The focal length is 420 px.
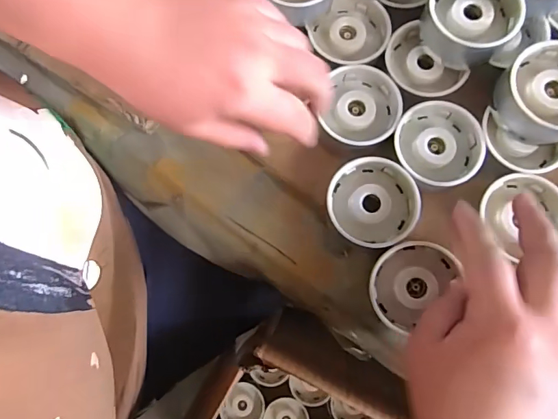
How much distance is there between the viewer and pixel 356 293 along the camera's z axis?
33.8cm

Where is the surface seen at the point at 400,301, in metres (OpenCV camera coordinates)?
(0.088, 0.066, 0.310)

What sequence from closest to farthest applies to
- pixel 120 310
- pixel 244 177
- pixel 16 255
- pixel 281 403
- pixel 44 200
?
pixel 16 255 < pixel 44 200 < pixel 120 310 < pixel 244 177 < pixel 281 403

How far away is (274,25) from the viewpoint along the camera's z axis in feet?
0.79

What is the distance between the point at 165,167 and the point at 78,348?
17.3 cm

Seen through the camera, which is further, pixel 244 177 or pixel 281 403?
pixel 281 403

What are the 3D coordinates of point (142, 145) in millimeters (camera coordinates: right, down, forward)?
(-117, -55, 359)

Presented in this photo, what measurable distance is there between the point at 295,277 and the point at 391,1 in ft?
0.79

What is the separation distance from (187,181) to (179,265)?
0.299ft

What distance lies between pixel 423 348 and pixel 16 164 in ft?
0.87

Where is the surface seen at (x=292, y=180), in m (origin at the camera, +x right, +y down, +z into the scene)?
(0.011, -0.024, 0.352)

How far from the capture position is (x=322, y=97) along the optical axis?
0.26m

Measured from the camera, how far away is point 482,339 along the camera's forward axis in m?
0.22

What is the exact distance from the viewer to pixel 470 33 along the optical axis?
314mm

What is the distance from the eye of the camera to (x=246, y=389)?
650mm

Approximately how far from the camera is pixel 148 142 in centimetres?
35.8

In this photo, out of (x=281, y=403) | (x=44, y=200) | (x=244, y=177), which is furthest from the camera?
(x=281, y=403)

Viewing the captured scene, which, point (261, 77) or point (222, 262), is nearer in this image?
point (261, 77)

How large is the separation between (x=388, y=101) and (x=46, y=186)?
0.26 m

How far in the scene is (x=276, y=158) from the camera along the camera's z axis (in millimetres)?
352

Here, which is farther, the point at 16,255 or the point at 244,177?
the point at 244,177

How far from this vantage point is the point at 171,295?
0.39 metres

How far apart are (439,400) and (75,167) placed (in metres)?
0.26
